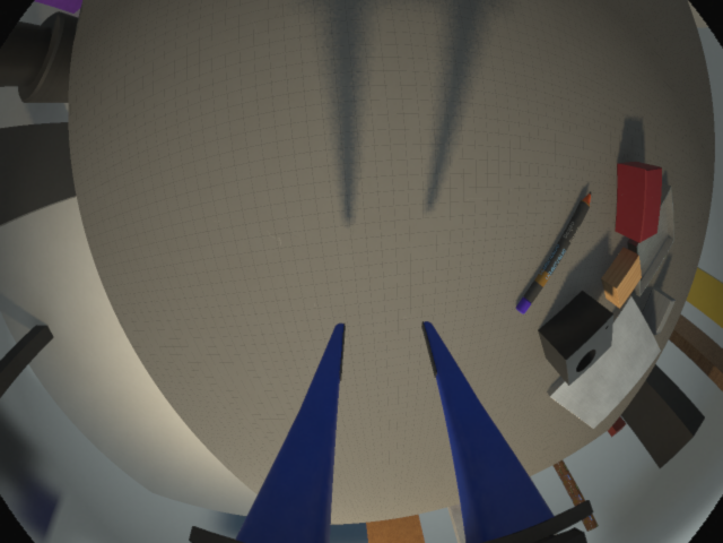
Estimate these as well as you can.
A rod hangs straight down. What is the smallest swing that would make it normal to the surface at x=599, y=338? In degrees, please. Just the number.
1
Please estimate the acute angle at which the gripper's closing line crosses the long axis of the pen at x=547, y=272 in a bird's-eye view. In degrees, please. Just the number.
60
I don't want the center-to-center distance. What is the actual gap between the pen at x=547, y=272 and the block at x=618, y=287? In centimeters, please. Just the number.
9.1
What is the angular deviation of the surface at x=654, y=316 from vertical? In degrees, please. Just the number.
0
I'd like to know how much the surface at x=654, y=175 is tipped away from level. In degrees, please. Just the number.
1
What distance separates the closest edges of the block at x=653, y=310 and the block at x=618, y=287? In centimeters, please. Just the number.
13.4
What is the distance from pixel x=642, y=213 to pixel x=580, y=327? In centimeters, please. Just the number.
12.2
